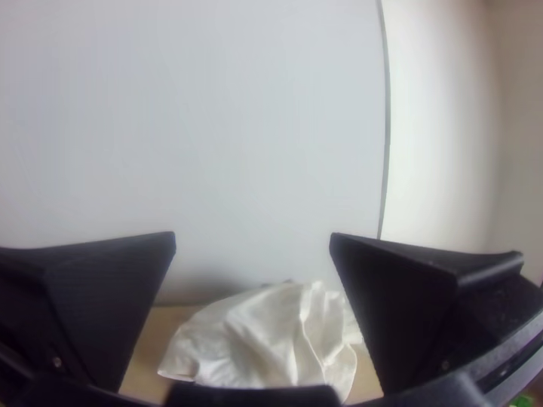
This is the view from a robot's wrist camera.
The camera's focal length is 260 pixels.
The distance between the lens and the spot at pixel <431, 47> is 0.689 meters.
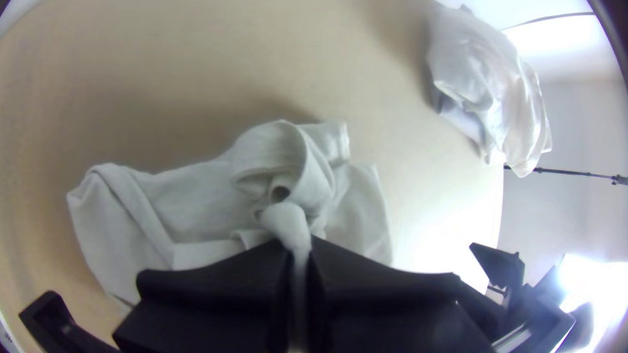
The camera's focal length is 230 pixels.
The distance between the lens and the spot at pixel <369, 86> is 0.244 meters.
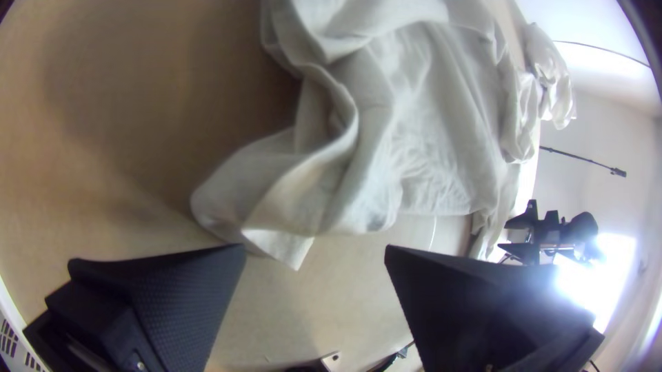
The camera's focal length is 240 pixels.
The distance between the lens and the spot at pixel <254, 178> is 0.083 meters.
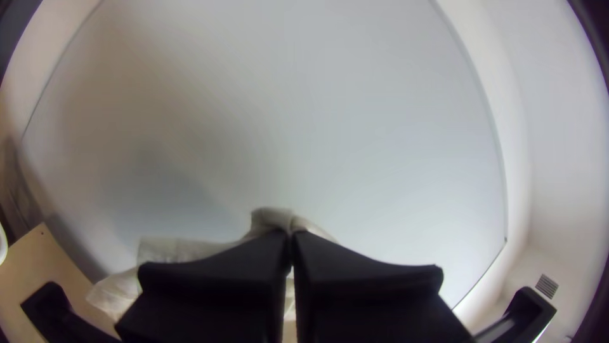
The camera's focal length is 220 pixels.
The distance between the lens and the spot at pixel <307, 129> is 0.199 meters.
